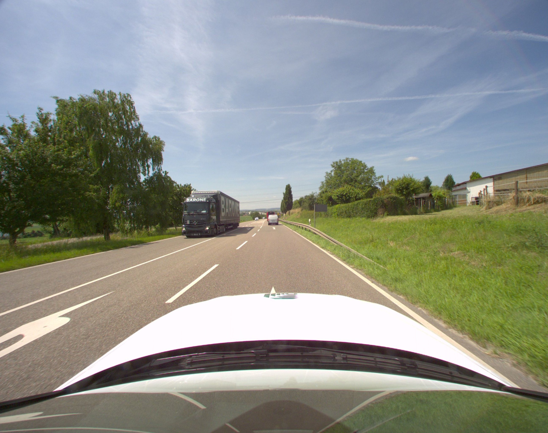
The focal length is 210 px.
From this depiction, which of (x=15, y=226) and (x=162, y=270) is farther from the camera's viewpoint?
(x=15, y=226)

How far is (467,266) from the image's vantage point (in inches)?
180

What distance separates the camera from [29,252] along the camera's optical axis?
905cm

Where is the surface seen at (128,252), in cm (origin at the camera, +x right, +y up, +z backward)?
(-735, -178, -1007)

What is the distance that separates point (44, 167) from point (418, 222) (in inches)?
722

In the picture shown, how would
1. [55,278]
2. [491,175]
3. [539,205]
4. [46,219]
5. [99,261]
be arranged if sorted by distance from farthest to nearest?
1. [491,175]
2. [46,219]
3. [539,205]
4. [99,261]
5. [55,278]

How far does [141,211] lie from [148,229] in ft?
6.34

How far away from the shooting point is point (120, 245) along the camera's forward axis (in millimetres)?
11709

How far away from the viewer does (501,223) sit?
5.98 metres

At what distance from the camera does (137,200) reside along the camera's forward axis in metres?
19.9

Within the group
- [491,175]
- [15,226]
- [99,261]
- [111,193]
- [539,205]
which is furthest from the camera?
[491,175]

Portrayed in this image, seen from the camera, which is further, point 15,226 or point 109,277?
point 15,226

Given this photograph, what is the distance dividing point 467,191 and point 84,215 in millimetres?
61429

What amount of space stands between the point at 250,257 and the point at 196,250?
3.63 metres

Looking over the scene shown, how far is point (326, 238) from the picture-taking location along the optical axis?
1135 centimetres

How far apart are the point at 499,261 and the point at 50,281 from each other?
1069 centimetres

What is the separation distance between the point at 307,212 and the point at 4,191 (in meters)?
38.7

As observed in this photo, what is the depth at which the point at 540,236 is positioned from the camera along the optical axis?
4.35 metres

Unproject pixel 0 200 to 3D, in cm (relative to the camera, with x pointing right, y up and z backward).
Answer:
(-1284, 69, -950)

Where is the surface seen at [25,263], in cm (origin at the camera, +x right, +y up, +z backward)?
(-894, -170, -726)

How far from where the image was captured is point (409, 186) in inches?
720

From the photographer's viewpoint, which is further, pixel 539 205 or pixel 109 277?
pixel 539 205

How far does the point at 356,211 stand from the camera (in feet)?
59.1
